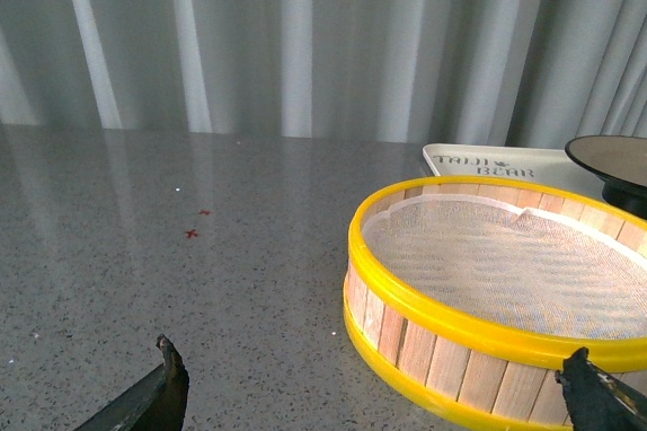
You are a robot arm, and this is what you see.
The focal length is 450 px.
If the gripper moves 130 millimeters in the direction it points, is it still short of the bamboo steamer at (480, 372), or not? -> no
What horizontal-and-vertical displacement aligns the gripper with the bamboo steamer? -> 66 millimeters right, then 84 millimeters down
